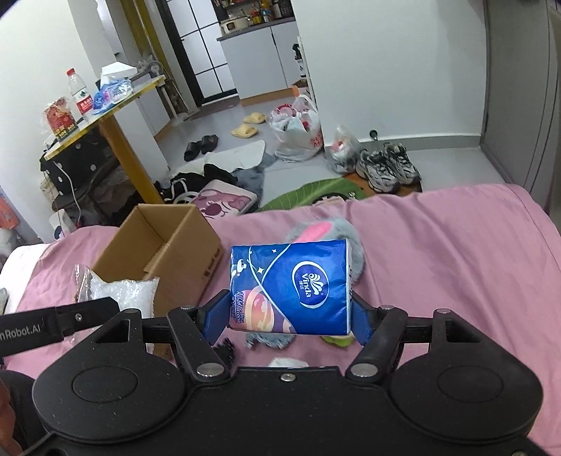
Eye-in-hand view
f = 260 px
1. How far is it from the surface at (427, 182) over to the surface at (230, 146)? (Unit: cm)
130.0 cm.
2. How far is it from the surface at (301, 124) over to the blue tissue pack @ (290, 284)? (Unit: cm)
120.6 cm.
3. How far is it from the surface at (362, 99) over to the surface at (309, 240)? (Unit: cm)
110.5 cm.
